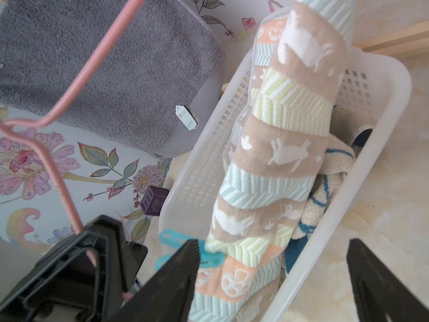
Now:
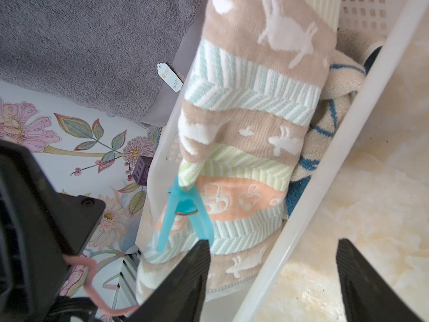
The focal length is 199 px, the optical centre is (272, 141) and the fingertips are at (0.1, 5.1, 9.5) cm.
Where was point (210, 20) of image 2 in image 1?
[237, 152]
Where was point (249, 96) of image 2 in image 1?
[265, 197]
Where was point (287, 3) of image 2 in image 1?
[288, 139]
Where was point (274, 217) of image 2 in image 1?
[273, 267]
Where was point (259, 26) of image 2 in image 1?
[268, 156]
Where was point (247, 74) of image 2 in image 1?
[260, 184]
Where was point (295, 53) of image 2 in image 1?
[295, 161]
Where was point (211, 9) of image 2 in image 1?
[239, 145]
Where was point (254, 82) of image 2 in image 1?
[267, 187]
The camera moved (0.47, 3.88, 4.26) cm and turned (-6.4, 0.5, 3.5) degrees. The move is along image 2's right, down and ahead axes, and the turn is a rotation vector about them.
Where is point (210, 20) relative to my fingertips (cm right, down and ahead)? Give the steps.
In image 1: (237, 152)
Lens distortion: small, but non-square pixels can throw off triangulation
Depth ~ 9.0 cm
Right of the camera ~ -2.8 cm
Down from the camera ~ -5.1 cm
From the fingertips = (right, down, depth) - fingertips = (-2.8, -5.1, 9.0) - (0.1, 5.1, 9.5) = (-2.9, -10.2, -0.5) cm
Would closing now pinch that exact spot? no
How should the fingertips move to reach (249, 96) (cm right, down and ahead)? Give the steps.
In image 1: (265, 197)
Lens distortion: small, but non-square pixels can throw off triangulation
Depth ~ 11.8 cm
Right of the camera ~ -1.4 cm
Down from the camera ~ -2.5 cm
From the fingertips = (right, down, depth) - fingertips = (-1.4, -2.5, 11.8) - (0.1, 5.1, 9.5) = (-1.5, -7.6, 2.3) cm
Would closing now pinch that exact spot? no
